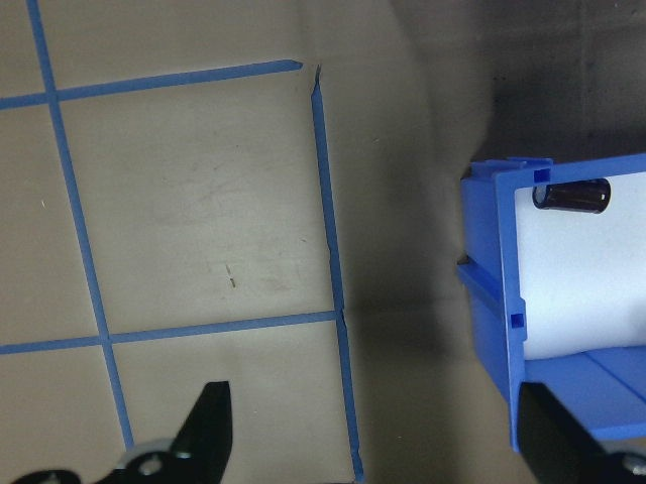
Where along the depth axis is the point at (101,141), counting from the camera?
17.1 inches
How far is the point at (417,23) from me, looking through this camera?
16.0 inches
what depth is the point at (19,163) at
17.3 inches
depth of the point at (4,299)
18.4 inches
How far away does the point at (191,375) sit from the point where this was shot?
18.9 inches
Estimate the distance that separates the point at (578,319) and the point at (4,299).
22.1 inches
